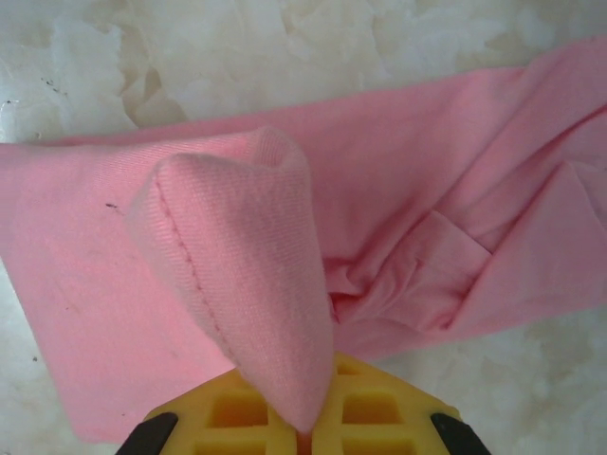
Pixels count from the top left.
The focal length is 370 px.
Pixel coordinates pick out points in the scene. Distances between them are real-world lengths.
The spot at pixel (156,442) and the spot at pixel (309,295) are three centimetres apart.
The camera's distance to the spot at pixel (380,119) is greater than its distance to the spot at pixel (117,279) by five centimetres.
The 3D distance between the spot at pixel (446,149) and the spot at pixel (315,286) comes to sixteen centimetres.
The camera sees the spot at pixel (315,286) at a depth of six centimetres.
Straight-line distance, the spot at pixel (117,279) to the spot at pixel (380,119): fifteen centimetres.
